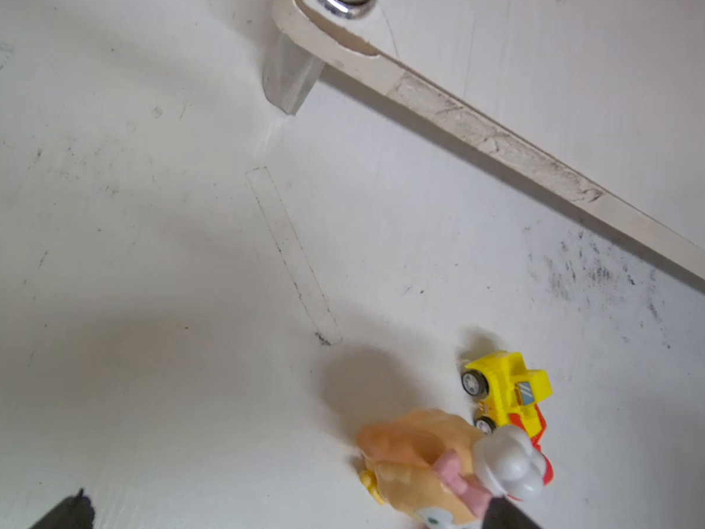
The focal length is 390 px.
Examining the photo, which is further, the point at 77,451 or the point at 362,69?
the point at 362,69

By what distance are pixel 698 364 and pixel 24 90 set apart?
462 millimetres

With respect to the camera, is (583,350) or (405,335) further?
(583,350)

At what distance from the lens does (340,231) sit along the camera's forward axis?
209mm

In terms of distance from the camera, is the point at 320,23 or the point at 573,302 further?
the point at 573,302

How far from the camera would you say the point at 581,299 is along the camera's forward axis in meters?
0.293

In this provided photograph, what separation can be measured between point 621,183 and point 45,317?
264 mm

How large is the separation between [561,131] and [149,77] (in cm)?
19.0

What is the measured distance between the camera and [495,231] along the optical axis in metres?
0.266

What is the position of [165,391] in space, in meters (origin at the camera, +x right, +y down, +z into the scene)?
(-0.078, 0.049, 0.149)

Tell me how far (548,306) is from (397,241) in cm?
11.6

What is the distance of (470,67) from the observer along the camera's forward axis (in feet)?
0.594

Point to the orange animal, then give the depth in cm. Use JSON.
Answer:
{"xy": [414, 469], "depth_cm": 14.5}

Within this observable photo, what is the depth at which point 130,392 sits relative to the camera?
142mm

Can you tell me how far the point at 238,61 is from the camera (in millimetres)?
201

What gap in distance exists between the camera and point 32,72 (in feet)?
0.493

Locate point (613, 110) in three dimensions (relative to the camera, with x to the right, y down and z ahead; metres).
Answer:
(0.127, -0.071, 0.229)

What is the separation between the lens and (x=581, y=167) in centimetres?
20.5
